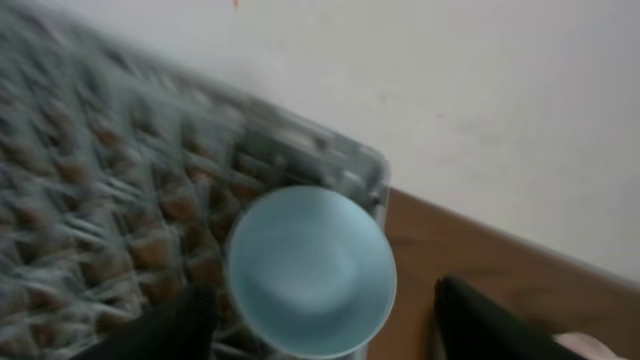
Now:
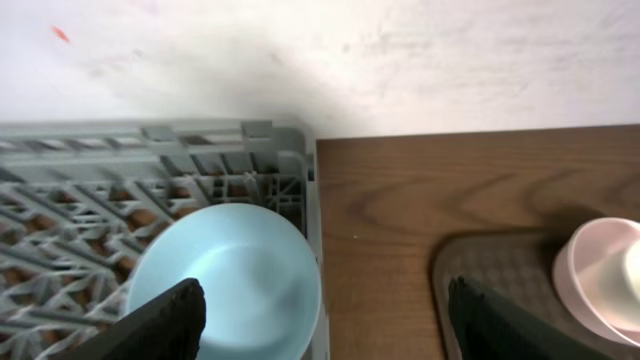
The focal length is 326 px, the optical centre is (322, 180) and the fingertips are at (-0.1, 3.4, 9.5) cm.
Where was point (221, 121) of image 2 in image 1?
[318, 125]
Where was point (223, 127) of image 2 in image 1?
[320, 131]
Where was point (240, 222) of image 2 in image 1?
[331, 212]
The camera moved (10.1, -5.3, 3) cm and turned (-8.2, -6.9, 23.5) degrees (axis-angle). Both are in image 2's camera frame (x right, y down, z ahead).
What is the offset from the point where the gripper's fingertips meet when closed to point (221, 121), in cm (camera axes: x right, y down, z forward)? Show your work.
Match in image 1: (318, 125)
Lens distortion: small
Without the rotation = (318, 125) rotated by (8.2, 6.9, -23.5) degrees = (325, 75)
Shift in x = 325 - 221 = 104 px
Pixels from centre = 325 - 322 = 3 px
Depth = (focal length × move right - pixels from centre × move ahead) / shift = (326 × 10.1 - 3 × 3) / 104 = (3292.6 - 9) / 104 = 3283.6 / 104 = 31.6 cm
Right of the camera = (x - centre x) × depth / focal length = (221 - 322) × 31.6 / 326 = -9.8 cm
Down from the camera = (y - centre y) × depth / focal length = (121 - 180) × 31.6 / 326 = -5.7 cm
Offset = (right, down, depth) - fingertips = (-9.8, -5.7, 31.6) - (-0.1, 3.4, 9.5) = (-9.7, -9.1, 22.1) cm
Between the fingers? no
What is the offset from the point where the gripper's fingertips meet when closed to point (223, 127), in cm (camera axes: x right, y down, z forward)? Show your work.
Match in image 1: (320, 131)
Lens distortion: small
Without the rotation = (320, 131) rotated by (8.2, 6.9, -23.5) degrees = (329, 80)
Shift in x = 329 - 223 = 106 px
Pixels from centre = 329 - 322 = 7 px
Depth = (focal length × move right - pixels from centre × move ahead) / shift = (326 × 10.1 - 7 × 3) / 106 = (3292.6 - 21) / 106 = 3271.6 / 106 = 30.9 cm
Right of the camera = (x - centre x) × depth / focal length = (223 - 322) × 30.9 / 326 = -9.4 cm
Down from the camera = (y - centre y) × depth / focal length = (127 - 180) × 30.9 / 326 = -5.0 cm
Offset = (right, down, depth) - fingertips = (-9.4, -5.0, 30.9) - (-0.1, 3.4, 9.5) = (-9.3, -8.4, 21.4) cm
Between the fingers? no
